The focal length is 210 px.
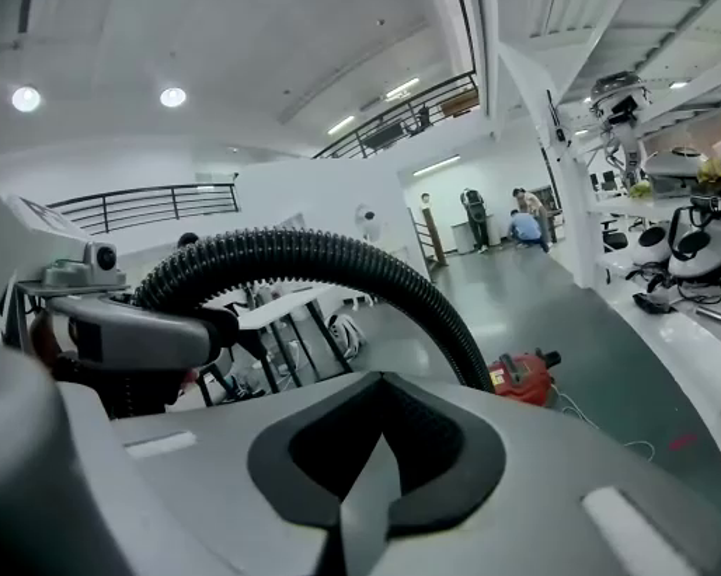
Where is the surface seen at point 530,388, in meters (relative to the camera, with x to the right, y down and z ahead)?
(0.487, 0.312, 0.485)

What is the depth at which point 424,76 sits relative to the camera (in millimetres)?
4192

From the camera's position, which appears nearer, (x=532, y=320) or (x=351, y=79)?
(x=532, y=320)

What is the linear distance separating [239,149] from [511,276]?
6835mm

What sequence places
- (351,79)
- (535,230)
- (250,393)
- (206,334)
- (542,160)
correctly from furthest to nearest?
(351,79)
(542,160)
(535,230)
(250,393)
(206,334)

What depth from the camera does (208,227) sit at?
4.070m

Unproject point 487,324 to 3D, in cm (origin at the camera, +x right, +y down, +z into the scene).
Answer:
(107.1, 33.2, 162.4)

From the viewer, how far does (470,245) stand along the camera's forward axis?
449.3cm

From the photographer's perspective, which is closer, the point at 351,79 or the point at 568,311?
the point at 568,311

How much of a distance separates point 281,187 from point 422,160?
303.1 centimetres

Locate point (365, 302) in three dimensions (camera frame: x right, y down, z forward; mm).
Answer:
(82, 244, 3655)

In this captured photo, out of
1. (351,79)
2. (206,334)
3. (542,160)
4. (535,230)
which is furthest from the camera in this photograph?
(351,79)

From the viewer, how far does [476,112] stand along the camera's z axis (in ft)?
9.716

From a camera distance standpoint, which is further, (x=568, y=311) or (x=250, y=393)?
(x=250, y=393)

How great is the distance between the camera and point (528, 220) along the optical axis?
9.640 feet

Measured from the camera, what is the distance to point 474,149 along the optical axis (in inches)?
157.81

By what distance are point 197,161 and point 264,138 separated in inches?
77.09

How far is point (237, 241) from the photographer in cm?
9.7

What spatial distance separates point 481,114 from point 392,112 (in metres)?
2.041

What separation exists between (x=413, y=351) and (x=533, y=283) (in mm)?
1517

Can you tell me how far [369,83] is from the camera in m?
4.413

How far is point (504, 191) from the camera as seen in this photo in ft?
13.127

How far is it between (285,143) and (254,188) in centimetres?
253.9
